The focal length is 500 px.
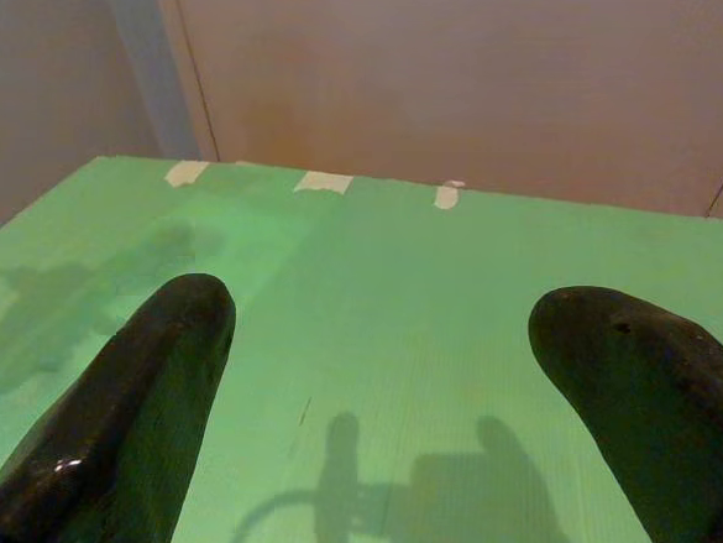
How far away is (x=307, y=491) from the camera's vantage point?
238 millimetres

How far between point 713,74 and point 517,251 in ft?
1.744

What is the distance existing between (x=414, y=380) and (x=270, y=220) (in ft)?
0.667

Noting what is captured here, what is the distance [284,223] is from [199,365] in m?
0.348

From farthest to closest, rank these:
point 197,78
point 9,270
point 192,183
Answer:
point 197,78
point 192,183
point 9,270

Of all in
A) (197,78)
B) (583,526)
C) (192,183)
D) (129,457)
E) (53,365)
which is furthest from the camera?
(197,78)

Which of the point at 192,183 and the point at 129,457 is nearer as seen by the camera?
the point at 129,457

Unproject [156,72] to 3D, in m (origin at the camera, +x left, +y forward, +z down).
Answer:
(0.378, 0.911, -0.366)

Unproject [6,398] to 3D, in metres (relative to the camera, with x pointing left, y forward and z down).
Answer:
(0.206, 0.286, 0.074)

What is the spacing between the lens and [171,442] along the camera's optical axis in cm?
7.3

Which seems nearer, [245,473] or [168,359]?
[168,359]

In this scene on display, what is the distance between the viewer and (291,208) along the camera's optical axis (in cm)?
44.0

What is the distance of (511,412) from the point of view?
27.5 centimetres

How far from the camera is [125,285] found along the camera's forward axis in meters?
0.363

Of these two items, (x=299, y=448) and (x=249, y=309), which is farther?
(x=249, y=309)

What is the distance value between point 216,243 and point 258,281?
0.064 m

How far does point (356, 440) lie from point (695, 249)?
0.318 m

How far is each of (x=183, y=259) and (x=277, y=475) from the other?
8.04 inches

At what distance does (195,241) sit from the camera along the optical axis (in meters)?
0.404

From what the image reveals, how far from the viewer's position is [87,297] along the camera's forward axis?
0.354 metres

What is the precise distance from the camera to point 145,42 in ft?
2.890

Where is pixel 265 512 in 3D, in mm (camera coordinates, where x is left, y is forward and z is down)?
(45, 230, 111)

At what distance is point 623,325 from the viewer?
3.08 inches
